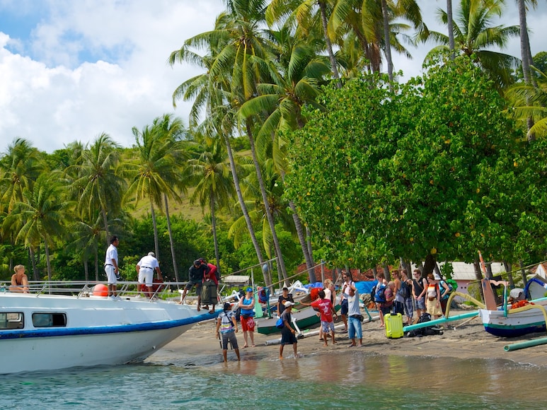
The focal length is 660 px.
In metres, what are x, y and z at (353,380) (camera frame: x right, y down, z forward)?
(1.64, 3.61, 13.73)

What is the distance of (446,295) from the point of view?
2145 centimetres

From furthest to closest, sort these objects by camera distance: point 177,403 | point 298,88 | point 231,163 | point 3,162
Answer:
point 3,162 > point 231,163 > point 298,88 > point 177,403

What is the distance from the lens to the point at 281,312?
17.6 m

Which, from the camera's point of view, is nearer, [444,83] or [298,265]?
[444,83]

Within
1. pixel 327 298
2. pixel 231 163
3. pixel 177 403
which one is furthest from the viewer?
pixel 231 163

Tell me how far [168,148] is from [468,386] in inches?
1511

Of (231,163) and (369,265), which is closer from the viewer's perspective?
(369,265)

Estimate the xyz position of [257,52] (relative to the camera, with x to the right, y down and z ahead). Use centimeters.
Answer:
(-75, -704, 3065)

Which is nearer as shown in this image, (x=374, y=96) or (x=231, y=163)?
(x=374, y=96)

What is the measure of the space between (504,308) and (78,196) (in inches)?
1722

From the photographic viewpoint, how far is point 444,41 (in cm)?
3542

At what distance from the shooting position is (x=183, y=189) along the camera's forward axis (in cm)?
5010

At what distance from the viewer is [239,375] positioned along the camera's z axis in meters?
15.5

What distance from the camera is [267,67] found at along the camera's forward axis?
29806 millimetres

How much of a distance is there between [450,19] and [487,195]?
9394 millimetres

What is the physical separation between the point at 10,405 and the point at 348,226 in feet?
38.2

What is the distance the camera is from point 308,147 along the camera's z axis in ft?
75.5

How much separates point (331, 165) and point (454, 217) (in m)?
4.30

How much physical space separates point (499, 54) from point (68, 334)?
73.9 ft

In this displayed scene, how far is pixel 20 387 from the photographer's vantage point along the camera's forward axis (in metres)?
14.6

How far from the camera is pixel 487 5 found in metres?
29.4

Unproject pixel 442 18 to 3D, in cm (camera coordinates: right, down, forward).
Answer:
(829, -915, 3292)
